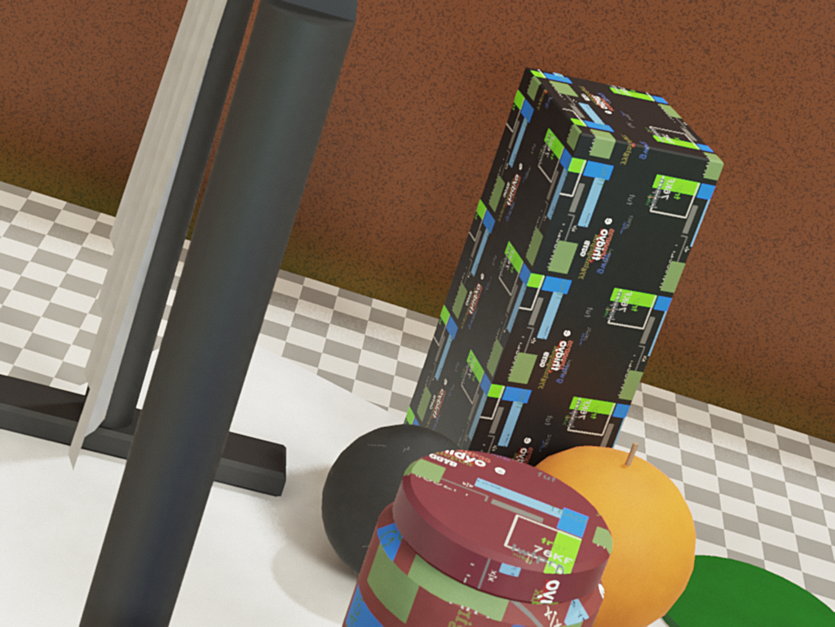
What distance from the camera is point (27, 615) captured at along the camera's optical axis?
83.0 cm

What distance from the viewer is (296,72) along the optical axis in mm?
515

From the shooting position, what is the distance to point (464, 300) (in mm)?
986

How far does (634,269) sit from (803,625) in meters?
0.187

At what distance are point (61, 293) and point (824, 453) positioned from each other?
16.21 inches

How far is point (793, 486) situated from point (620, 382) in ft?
0.723

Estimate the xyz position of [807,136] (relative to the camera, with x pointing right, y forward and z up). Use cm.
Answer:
(20.7, 119.9, 9.4)

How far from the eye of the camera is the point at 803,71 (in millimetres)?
1186

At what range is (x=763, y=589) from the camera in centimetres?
102.0

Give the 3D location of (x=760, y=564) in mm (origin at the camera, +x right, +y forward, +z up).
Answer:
(160, 1056, -117)

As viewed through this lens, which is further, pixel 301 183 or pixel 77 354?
pixel 77 354

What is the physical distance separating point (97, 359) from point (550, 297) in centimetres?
28.3

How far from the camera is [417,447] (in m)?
0.901

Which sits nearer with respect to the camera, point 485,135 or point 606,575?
point 606,575

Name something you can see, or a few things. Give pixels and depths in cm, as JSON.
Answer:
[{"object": "box", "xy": [565, 270], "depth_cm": 92.9}]

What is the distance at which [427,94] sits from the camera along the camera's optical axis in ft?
3.950

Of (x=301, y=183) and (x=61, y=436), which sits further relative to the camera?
(x=61, y=436)

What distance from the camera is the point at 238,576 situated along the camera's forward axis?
899 millimetres
